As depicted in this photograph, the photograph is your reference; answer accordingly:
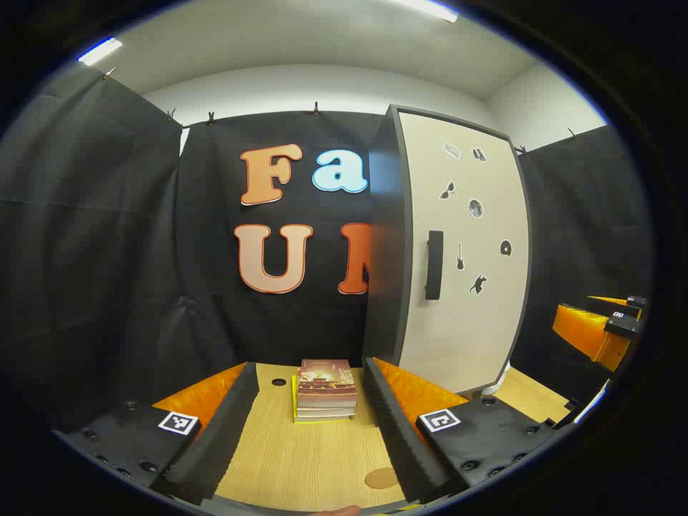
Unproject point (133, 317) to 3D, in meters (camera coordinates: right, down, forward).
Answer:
(-0.719, 0.241, 0.518)

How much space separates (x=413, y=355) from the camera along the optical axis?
1.475 feet

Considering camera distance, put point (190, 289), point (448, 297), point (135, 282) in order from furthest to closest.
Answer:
point (190, 289)
point (135, 282)
point (448, 297)

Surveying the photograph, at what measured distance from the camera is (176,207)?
31.48 inches

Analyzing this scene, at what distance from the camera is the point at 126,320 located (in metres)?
0.48

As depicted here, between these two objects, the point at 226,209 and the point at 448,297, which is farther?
the point at 226,209

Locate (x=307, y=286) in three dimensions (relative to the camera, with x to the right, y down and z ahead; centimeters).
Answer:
(-14.6, 13.1, 91.7)

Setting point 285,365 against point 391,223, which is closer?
point 391,223

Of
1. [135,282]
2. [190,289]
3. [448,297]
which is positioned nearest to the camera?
[448,297]

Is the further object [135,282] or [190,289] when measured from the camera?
[190,289]

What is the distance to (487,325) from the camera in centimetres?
45.8

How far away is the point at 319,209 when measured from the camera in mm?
931

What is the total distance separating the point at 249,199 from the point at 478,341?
100.7cm

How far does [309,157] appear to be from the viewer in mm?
946

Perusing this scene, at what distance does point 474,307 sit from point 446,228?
0.21 metres

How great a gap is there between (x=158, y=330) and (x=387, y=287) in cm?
84.4

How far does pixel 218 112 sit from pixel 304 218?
3.035ft

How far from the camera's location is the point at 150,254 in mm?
640

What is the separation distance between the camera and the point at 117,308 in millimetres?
451

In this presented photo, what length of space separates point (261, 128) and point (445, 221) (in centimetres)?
101.6

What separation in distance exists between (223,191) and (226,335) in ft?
2.50

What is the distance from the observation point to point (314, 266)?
91.8 centimetres

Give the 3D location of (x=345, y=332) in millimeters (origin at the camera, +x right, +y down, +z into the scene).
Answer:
(12, 361, 930)
